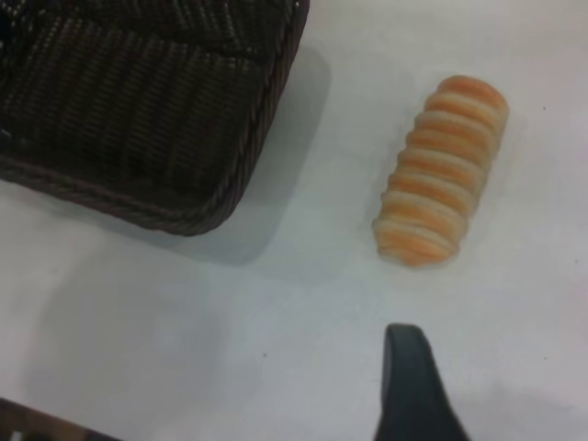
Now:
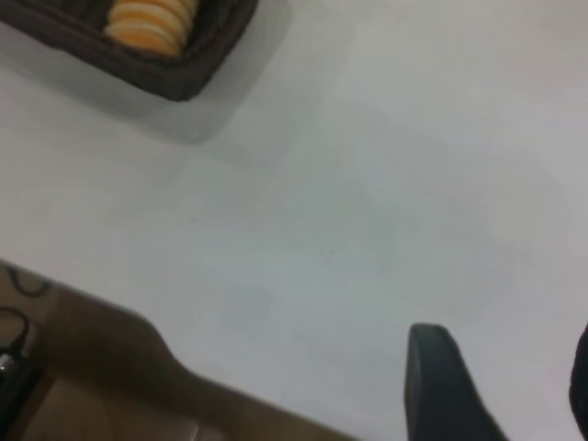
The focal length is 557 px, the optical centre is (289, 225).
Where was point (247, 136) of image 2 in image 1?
[304, 242]
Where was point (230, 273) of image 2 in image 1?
[308, 416]
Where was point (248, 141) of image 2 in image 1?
[306, 247]
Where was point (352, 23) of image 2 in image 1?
[407, 73]
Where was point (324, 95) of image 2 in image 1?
[386, 173]
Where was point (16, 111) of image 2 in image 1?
[65, 254]
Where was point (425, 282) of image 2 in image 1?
[542, 403]
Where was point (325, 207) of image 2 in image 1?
[406, 318]
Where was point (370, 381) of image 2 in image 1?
out of view
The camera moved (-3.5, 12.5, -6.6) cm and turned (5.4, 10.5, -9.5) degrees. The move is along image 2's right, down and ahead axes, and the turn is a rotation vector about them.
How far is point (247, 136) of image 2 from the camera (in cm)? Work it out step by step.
Match in image 1: (304, 242)
Lens distortion: small
Without the rotation = (304, 242) rotated by (-5.4, -10.5, 9.5) degrees = (194, 289)
Parallax in y = 289 - 136 = 153 px
Pixels from centre = 289 - 225 = 64 px
Depth = (focal length · move down - pixels from centre · move ahead) / parallax = (557 · 12.5 - 64 · (-6.6)) / 153 = (6962.5 - (-422.4)) / 153 = 7384.9 / 153 = 48.3 cm
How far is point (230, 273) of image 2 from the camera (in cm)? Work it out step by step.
Match in image 1: (308, 416)
Lens distortion: small
Without the rotation = (308, 416) rotated by (-5.4, -10.5, 9.5) degrees = (166, 472)
Parallax in y = 472 - 273 = 199 px
Pixels from centre = 472 - 225 = 247 px
Depth = (focal length · move down - pixels from centre · move ahead) / parallax = (557 · 12.5 - 247 · (-6.6)) / 199 = (6962.5 - (-1630.2)) / 199 = 8592.7 / 199 = 43.2 cm
